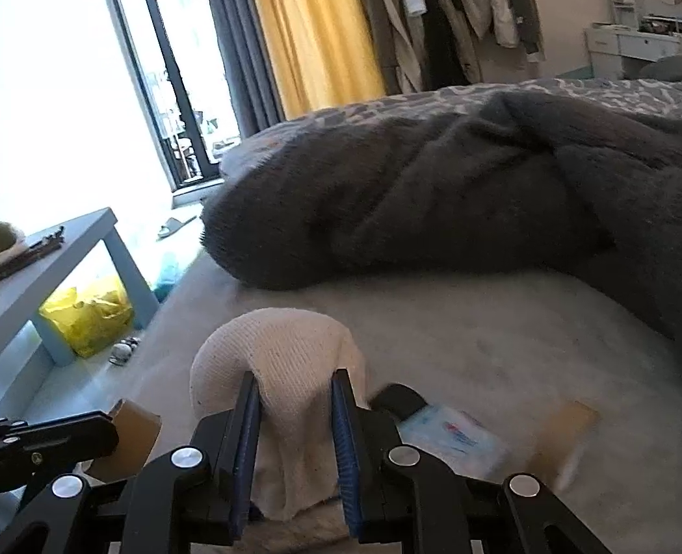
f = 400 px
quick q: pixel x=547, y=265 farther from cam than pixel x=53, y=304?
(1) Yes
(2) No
2

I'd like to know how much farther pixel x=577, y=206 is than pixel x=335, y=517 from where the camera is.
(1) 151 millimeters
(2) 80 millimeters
1

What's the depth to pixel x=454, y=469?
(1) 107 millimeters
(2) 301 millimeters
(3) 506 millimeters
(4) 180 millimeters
4

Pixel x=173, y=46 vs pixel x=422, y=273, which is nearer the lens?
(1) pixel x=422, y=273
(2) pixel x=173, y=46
1

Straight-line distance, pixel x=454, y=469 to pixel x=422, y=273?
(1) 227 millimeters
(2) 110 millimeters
1

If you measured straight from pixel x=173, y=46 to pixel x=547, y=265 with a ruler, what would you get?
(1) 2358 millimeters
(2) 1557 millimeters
1

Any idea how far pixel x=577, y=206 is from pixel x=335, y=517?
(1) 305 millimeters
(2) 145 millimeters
1

